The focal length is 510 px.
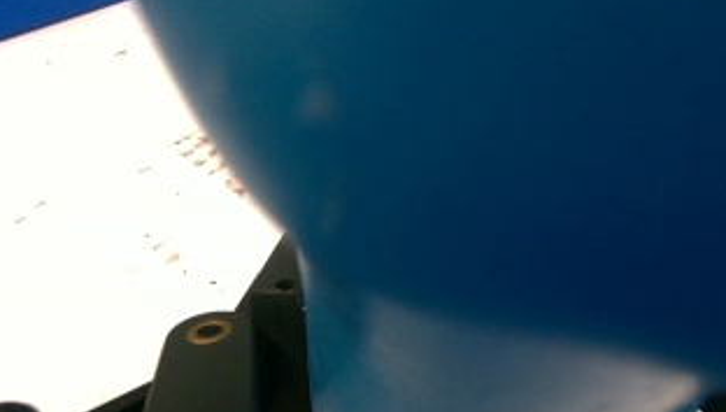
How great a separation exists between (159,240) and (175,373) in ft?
0.520

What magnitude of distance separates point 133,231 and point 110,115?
9.9 cm

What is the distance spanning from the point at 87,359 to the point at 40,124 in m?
0.164

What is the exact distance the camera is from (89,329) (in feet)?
0.609

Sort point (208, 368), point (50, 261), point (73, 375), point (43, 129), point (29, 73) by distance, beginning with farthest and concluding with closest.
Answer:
point (29, 73)
point (43, 129)
point (50, 261)
point (73, 375)
point (208, 368)

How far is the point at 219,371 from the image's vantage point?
0.069 meters

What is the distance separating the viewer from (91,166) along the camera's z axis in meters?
0.255

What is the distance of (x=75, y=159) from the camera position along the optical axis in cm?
26.0

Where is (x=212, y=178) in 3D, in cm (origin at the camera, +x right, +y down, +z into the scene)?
(-6.9, -1.3, 24.3)

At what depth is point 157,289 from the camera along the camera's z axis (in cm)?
19.7

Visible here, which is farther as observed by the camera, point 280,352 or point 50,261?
point 50,261

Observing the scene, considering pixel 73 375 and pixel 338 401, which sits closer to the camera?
pixel 338 401

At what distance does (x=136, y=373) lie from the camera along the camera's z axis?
17.1cm

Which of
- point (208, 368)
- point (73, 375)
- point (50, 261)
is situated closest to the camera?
point (208, 368)

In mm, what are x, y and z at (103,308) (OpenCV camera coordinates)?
(-93, 37, 192)

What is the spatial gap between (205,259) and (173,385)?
0.475 feet

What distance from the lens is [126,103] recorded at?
0.974 feet

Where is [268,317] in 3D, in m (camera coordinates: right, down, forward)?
(-0.015, 0.019, 0.086)

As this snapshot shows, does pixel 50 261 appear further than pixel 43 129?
No

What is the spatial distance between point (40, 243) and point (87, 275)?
0.032 m

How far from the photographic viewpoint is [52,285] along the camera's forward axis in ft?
0.662

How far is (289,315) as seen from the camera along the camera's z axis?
3.38 inches

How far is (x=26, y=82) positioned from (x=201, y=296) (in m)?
0.217
